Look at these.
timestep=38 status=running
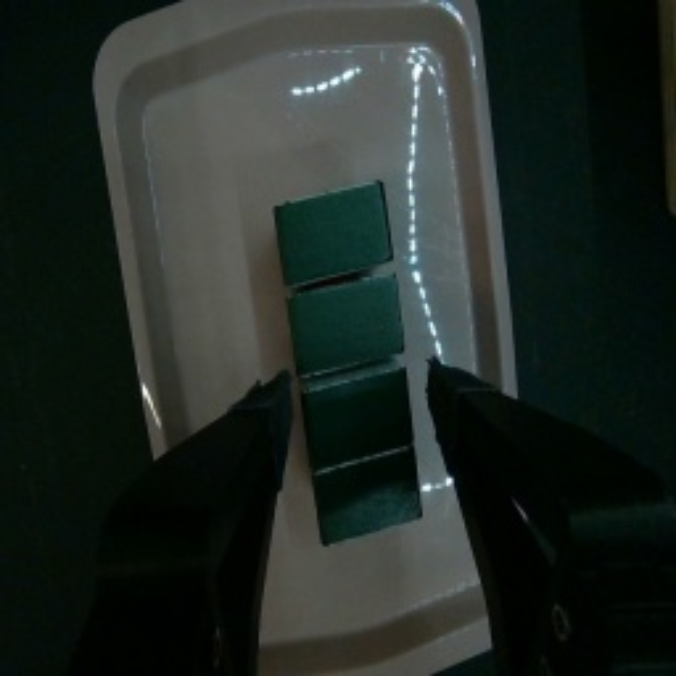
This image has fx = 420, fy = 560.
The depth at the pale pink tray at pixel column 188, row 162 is 16.5 cm.
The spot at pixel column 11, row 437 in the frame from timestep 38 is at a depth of 16.6 cm.
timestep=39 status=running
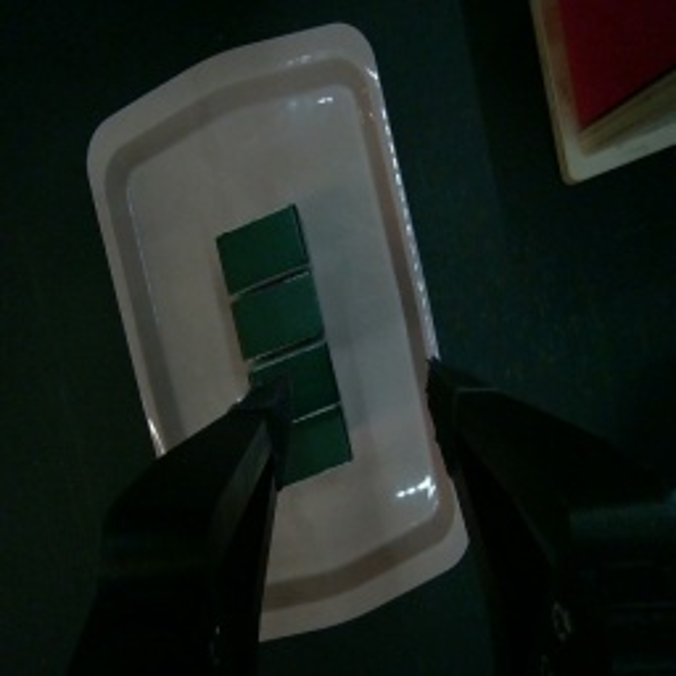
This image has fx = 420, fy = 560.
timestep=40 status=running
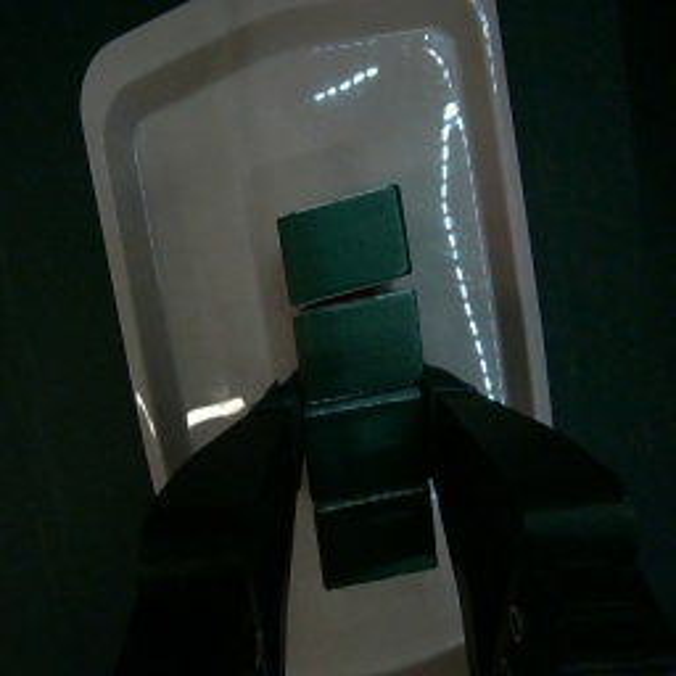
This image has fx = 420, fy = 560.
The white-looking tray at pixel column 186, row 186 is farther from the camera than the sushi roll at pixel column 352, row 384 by 3.3 cm.
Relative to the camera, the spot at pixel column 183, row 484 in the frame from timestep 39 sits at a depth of 8.1 cm.
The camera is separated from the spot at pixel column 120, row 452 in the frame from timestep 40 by 16.3 cm.
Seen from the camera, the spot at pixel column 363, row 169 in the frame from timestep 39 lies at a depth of 21.4 cm.
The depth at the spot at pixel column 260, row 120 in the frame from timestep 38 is 16.7 cm.
